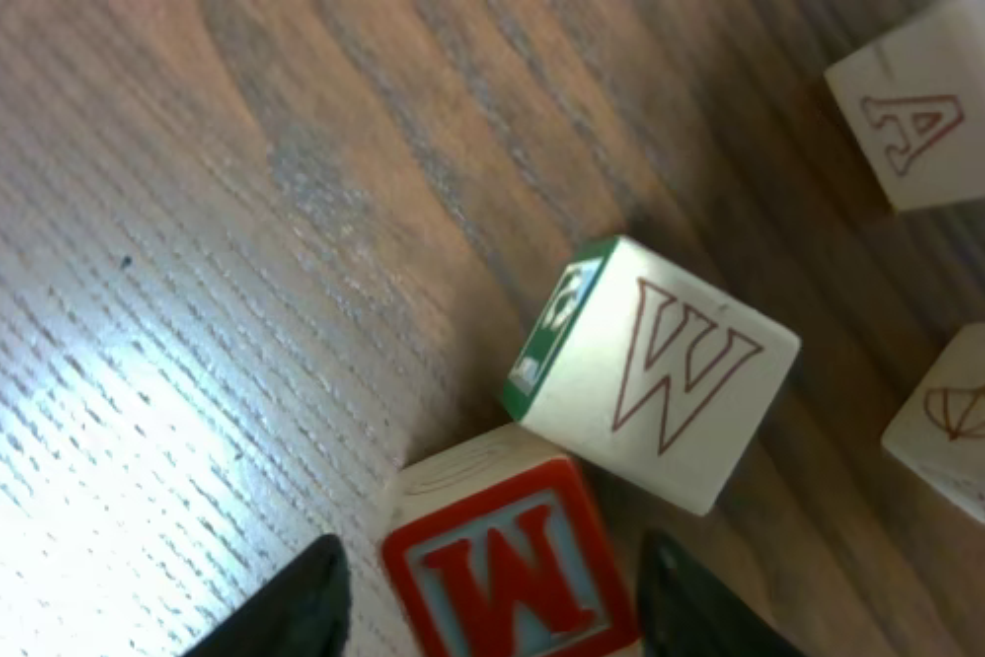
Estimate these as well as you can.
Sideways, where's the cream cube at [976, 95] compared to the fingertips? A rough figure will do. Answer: 7 cm to the right.
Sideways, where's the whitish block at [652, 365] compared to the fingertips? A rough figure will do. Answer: 2 cm to the right.
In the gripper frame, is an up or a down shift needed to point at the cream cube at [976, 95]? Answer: Up.
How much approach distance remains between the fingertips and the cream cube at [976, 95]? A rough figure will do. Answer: Around 3 cm.
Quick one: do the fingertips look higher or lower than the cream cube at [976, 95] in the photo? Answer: Lower.
